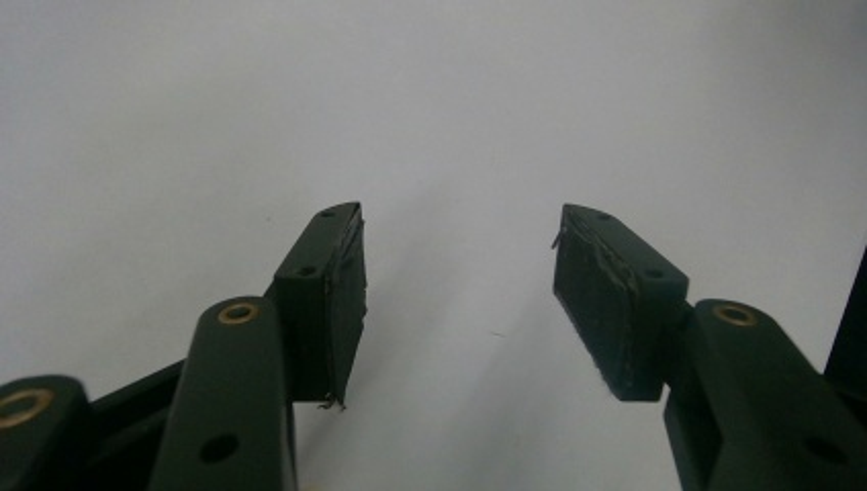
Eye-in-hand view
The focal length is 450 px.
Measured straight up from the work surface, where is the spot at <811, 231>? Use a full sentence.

Relative to the work surface, the height of the spot at <811, 231> is 0.0 inches.

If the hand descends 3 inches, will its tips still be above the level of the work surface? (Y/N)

N

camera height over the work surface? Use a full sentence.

The lens's height over the work surface is 5.6 inches.

